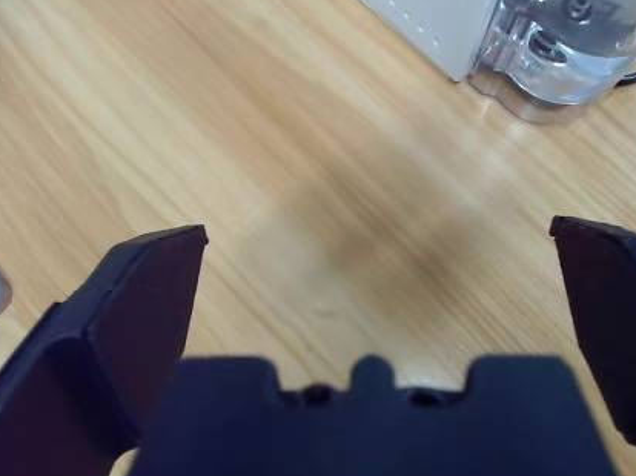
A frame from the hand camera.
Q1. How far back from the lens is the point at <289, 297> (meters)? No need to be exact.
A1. 0.26

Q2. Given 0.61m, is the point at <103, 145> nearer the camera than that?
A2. yes

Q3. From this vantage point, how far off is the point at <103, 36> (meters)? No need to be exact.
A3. 0.30

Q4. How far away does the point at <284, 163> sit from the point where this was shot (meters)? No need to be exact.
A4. 0.27

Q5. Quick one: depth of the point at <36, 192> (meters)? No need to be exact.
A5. 0.28

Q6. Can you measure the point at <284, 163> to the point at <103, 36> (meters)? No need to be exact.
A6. 0.14

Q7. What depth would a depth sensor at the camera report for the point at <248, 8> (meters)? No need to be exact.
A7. 0.30

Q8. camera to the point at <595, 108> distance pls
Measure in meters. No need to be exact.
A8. 0.26

